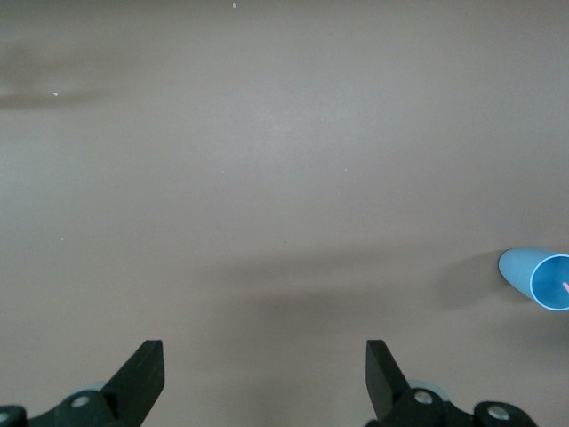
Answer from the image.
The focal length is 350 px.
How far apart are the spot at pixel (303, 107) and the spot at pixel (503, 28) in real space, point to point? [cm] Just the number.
32.0
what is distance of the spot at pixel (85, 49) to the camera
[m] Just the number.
0.549
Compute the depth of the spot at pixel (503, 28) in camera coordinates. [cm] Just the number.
51.2
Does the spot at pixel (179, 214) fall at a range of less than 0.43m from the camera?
no
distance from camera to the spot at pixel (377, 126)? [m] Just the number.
0.543
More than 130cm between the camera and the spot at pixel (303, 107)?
no
